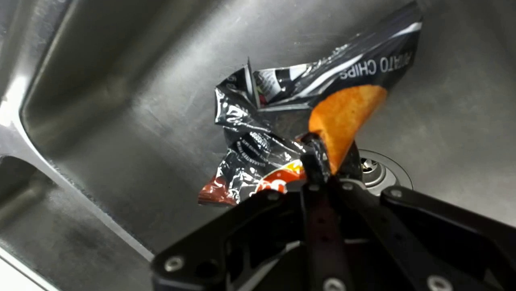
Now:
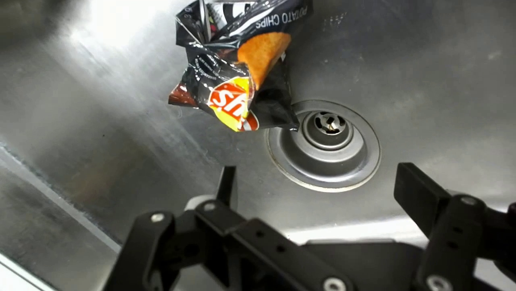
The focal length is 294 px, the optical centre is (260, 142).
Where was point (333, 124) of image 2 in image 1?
[366, 164]
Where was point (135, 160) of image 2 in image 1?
[194, 205]
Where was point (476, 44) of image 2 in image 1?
[487, 102]
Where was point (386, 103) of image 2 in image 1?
[414, 149]
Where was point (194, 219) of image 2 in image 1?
on the gripper
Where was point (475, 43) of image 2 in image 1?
[486, 101]
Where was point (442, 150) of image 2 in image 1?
[468, 185]
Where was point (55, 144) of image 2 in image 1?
[134, 198]
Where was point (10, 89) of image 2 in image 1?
[101, 157]
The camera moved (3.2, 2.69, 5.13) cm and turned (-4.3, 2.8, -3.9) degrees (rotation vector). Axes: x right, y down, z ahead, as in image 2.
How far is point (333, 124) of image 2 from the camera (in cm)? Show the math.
Match in image 1: (366, 164)
Lens distortion: small
Corrected for the turn = (366, 164) rotated by (4.3, -2.8, 3.9) degrees = (349, 148)
Parallax in y = 148 - 124 = 24 px
Pixels from centre = 148 - 142 = 6 px
Depth = (focal length · move down - pixels from centre · move ahead) / parallax = (294 · 2.69 - 6 · 5.13) / 24 = (790.86 - 30.78) / 24 = 760.08 / 24 = 31.7 cm
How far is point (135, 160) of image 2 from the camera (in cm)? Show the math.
Match in image 1: (194, 205)
Lens distortion: small
Corrected for the turn = (194, 205) rotated by (4.3, -2.8, 3.9) degrees = (176, 178)
Parallax in x = 176 - 135 = 41 px
Pixels from centre = 176 - 260 = -84 px
Depth = (focal length · move right - pixels from centre · move ahead) / parallax = (294 · 3.2 - (-84) · 5.13) / 41 = (940.8 - (-430.92)) / 41 = 1371.72 / 41 = 33.5 cm
